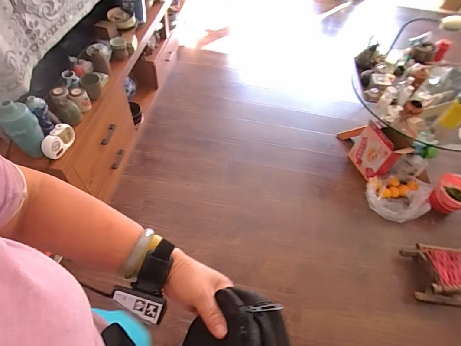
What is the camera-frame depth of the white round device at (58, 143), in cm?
99.6
